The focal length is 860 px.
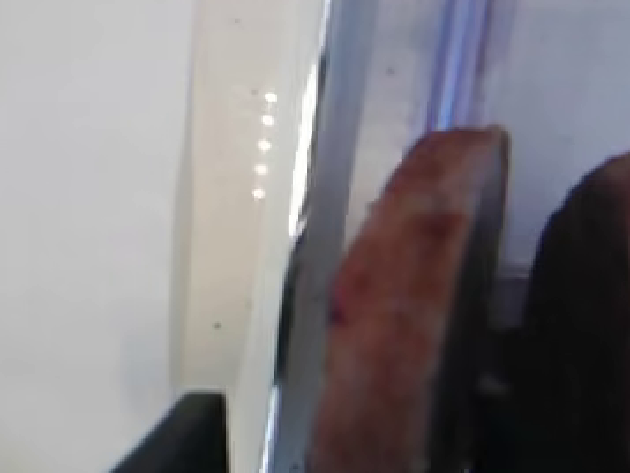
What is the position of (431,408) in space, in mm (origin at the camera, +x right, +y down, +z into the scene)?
(12, 18, 91)

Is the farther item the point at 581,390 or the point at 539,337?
the point at 539,337

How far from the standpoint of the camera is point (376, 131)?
0.175 metres

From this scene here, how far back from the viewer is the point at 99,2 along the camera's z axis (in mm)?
172

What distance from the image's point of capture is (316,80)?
173 millimetres

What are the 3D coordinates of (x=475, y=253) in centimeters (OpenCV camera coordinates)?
(2.0, 0.2, 10.7)

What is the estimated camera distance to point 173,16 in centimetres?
17.2

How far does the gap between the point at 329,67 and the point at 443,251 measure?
0.086m

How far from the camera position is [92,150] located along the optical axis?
17.7 centimetres

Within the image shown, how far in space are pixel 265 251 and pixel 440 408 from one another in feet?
0.296

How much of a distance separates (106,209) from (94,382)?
0.122 ft

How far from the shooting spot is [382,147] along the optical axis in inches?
6.90

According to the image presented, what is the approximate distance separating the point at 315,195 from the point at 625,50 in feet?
0.222

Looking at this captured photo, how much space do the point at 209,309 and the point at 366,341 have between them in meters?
0.093

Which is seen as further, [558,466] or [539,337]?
[539,337]

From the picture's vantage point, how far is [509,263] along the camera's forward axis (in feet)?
0.579

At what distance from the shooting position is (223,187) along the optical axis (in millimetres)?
177

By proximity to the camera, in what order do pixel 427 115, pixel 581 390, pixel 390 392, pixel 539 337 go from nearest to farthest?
1. pixel 390 392
2. pixel 581 390
3. pixel 539 337
4. pixel 427 115

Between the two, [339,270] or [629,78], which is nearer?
[339,270]

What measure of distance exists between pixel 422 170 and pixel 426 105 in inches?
2.76

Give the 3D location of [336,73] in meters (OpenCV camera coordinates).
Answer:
(0.004, -0.032, 0.173)

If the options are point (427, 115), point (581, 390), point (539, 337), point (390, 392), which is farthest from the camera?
point (427, 115)

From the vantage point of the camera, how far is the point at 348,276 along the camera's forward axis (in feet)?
0.315
